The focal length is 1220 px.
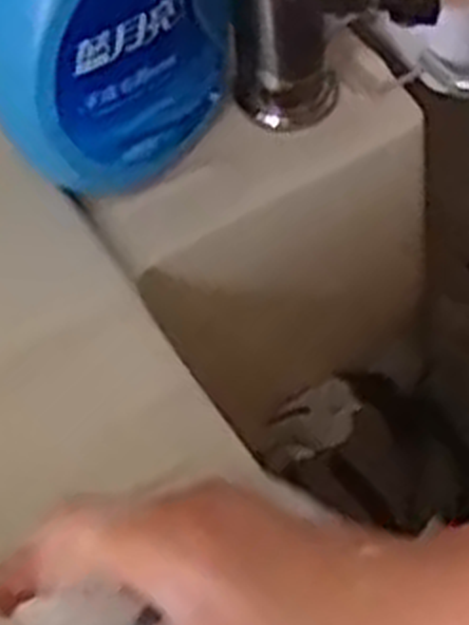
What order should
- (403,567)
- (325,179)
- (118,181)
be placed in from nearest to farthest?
(403,567) < (118,181) < (325,179)

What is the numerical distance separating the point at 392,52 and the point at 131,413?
0.221 meters

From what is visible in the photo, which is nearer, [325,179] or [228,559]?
[228,559]

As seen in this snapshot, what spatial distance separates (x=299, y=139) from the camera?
0.545m

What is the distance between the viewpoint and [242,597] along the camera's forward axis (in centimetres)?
35.8

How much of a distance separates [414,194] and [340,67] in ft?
0.235

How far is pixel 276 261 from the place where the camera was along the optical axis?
0.582 metres

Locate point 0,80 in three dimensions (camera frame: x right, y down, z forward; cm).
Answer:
(-8.7, -8.6, 46.5)

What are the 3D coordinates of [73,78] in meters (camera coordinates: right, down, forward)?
(-0.058, -0.085, 0.450)

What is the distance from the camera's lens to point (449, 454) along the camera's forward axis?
1.984ft

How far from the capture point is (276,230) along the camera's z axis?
56.9 cm

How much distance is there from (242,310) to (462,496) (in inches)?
5.52

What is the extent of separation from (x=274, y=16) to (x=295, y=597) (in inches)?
9.45

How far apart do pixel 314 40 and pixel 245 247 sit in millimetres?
110

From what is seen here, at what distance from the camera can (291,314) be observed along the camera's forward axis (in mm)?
612

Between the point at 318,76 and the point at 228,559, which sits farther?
the point at 318,76

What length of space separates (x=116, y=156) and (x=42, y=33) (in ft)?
0.222

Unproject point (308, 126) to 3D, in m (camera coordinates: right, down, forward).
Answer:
(0.033, -0.083, 0.542)

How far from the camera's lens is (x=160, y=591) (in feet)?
1.187

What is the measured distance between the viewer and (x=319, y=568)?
357 millimetres

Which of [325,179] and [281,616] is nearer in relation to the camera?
[281,616]

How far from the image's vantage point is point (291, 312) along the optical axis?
0.609 m

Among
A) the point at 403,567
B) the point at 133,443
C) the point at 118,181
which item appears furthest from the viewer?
the point at 118,181
